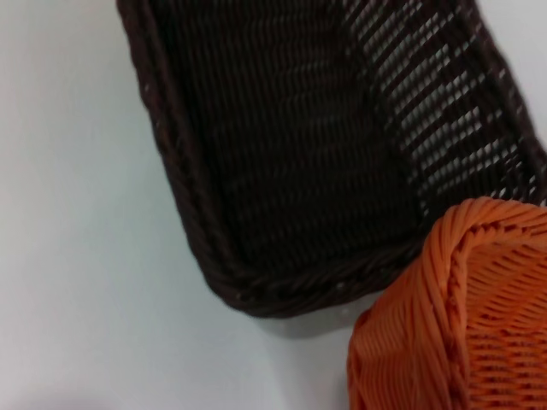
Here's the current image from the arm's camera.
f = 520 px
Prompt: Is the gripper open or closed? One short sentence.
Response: I can't tell, because the gripper's jaws aren't clearly visible.

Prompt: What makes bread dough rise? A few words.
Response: Gas produced by yeast

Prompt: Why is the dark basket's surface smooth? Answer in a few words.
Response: It isn't smooth; it's woven.

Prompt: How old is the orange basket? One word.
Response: Unknown

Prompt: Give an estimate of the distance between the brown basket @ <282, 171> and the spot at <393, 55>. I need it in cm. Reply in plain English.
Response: I get 11.7 cm.

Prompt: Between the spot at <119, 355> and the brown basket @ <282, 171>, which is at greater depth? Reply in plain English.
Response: The brown basket @ <282, 171>, by depth.

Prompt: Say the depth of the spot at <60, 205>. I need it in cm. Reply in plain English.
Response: Close to 31.4 cm.

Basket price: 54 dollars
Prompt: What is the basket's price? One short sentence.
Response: The basket's price is 54 dollars.

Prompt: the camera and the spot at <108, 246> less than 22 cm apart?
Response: no

